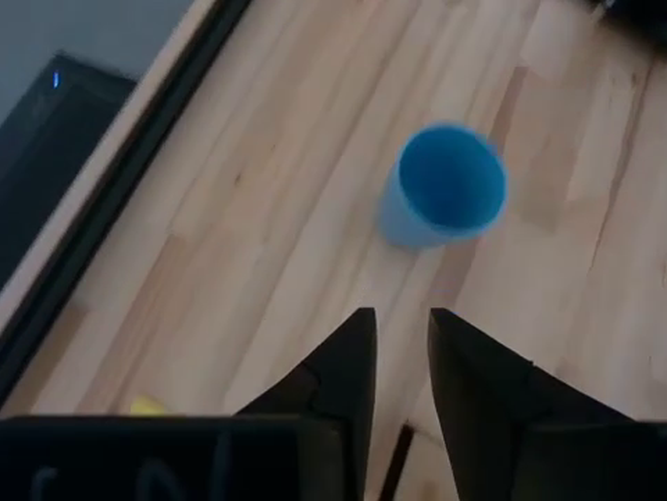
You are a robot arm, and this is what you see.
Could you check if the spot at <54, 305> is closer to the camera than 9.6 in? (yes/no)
no
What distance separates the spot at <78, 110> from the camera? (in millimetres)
From where the picture was taken, the spot at <78, 110> is about 730 mm away.
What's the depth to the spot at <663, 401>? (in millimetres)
The estimated depth of the spot at <663, 401> from the camera is 393 mm.
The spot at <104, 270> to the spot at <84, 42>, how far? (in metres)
Measured point to point, the spot at <104, 270> and the spot at <84, 42> are 1.213 m apart.
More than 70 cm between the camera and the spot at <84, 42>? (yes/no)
yes
